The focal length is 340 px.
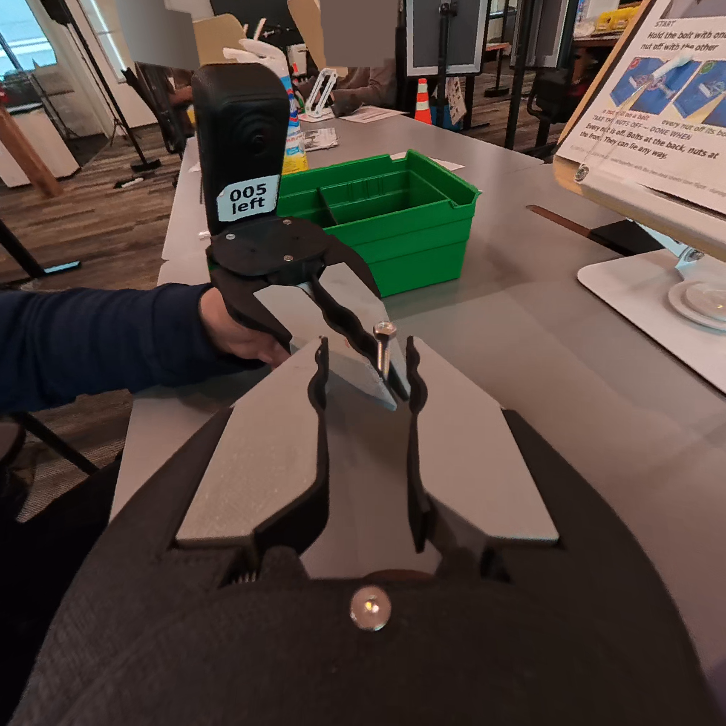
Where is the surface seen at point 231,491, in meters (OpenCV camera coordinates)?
(-0.027, 0.027, 0.071)

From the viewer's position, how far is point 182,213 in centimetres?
75.6

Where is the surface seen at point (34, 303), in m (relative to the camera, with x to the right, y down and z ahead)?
(-0.320, -0.058, 0.343)

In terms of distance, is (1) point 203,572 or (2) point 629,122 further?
(2) point 629,122

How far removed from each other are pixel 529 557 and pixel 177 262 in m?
0.639

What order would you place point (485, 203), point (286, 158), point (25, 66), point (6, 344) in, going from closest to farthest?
1. point (6, 344)
2. point (485, 203)
3. point (286, 158)
4. point (25, 66)

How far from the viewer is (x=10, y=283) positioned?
2.515 meters

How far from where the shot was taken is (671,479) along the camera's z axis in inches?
8.73

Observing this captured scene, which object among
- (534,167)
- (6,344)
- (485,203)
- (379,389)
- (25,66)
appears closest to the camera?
(379,389)

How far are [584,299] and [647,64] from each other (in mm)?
196

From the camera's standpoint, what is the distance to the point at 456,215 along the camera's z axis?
0.361m

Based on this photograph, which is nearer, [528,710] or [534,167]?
[528,710]

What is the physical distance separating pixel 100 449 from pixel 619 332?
5.270 feet

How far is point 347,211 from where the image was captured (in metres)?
0.523

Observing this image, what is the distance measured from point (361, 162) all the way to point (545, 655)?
1.814ft

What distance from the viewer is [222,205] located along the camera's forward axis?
211 mm

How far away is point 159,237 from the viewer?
9.258 feet

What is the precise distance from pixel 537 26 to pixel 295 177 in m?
0.839

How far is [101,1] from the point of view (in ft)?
16.494

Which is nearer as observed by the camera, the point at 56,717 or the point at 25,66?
the point at 56,717

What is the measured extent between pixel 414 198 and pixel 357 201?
0.084 metres

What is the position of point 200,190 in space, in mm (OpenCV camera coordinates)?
(-397, -422, 860)

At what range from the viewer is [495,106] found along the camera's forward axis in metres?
4.687
